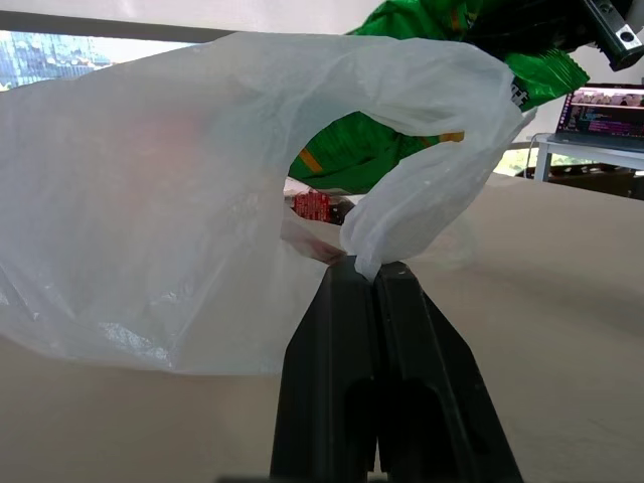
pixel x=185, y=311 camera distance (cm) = 11.2
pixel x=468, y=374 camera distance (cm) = 6.2
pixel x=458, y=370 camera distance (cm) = 6.2
